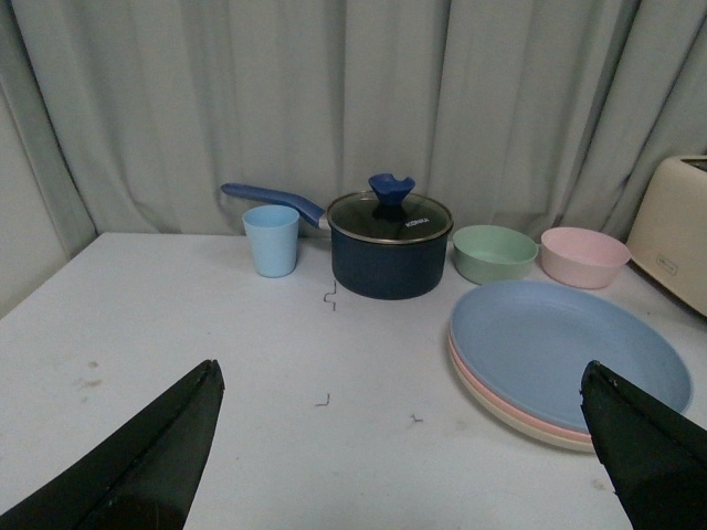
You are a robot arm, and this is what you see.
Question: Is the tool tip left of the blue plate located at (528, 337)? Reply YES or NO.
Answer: YES

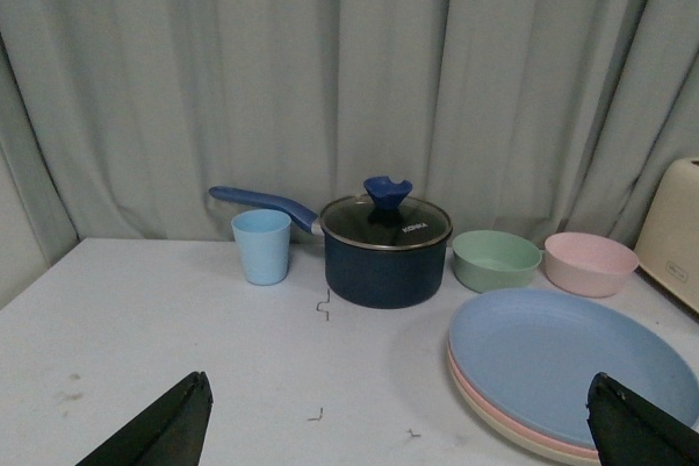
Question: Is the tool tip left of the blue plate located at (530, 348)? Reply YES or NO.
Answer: YES

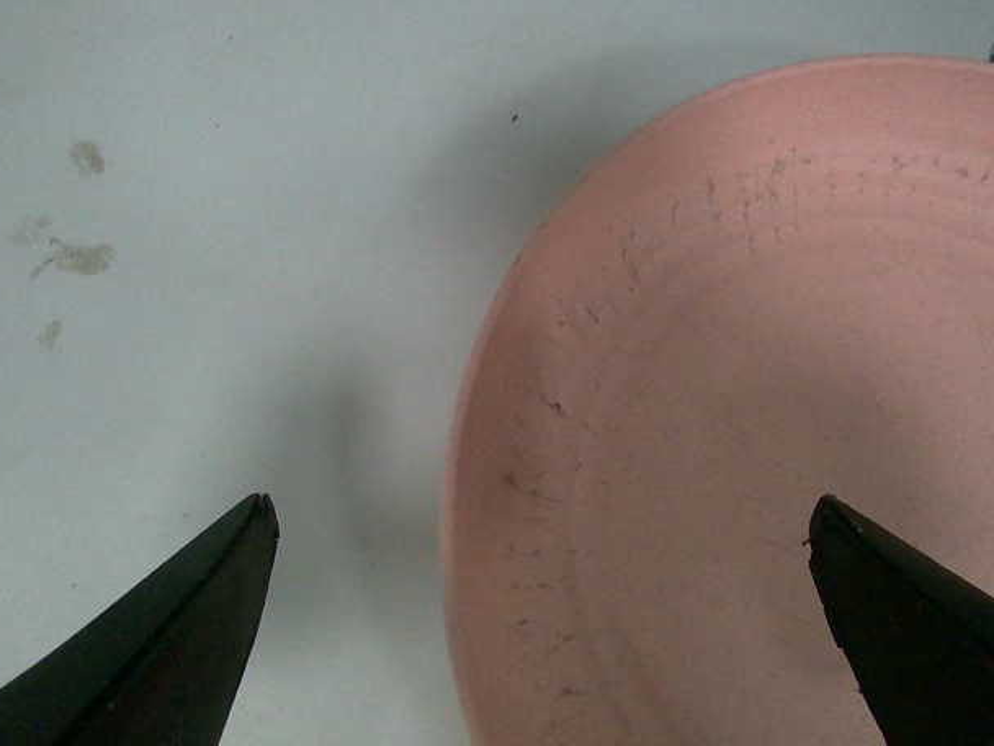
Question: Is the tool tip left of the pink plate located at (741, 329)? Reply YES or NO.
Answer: YES

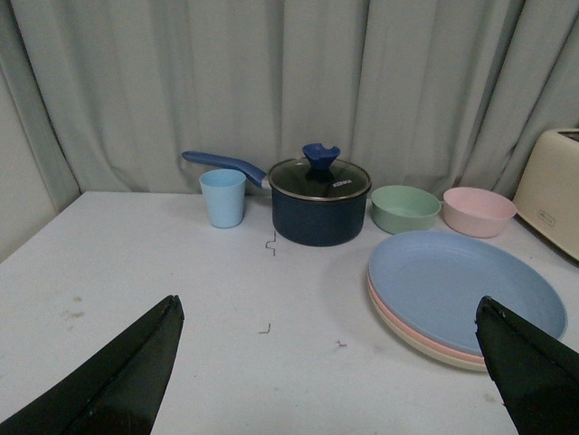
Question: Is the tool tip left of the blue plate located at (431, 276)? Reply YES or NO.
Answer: YES

